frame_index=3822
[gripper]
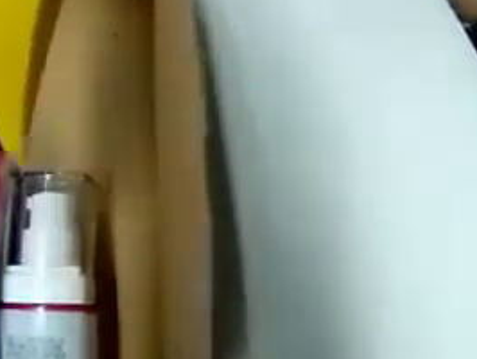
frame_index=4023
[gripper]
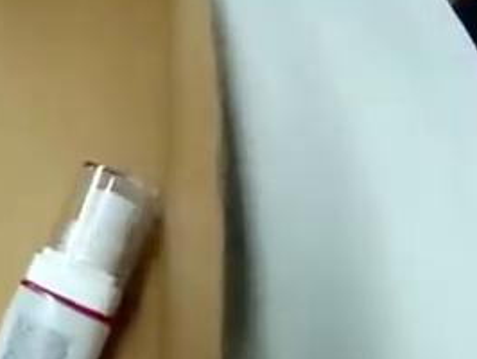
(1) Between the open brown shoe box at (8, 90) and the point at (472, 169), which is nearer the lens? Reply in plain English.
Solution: Of the point at (472, 169) and the open brown shoe box at (8, 90), nearest the camera position is the open brown shoe box at (8, 90).
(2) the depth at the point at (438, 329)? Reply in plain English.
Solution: Looking through the camera, the point at (438, 329) is about 153 millimetres away.
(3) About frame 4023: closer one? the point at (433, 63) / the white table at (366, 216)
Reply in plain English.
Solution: Looking at the point at (433, 63) and the white table at (366, 216), the camera sits closer to the white table at (366, 216).
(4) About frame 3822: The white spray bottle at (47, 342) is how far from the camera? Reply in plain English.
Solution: Seen from the camera, the white spray bottle at (47, 342) lies at a depth of 83 millimetres.
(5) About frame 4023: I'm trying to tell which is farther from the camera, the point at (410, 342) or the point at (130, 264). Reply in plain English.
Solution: Of the pair the point at (410, 342) and the point at (130, 264), the one farther out is the point at (410, 342).
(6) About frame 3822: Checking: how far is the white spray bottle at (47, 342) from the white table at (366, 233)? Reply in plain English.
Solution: The distance of the white spray bottle at (47, 342) from the white table at (366, 233) is about 132 millimetres.
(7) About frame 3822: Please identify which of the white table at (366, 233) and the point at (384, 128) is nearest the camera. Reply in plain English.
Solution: The nearer to the camera, of the white table at (366, 233) and the point at (384, 128), is the white table at (366, 233).
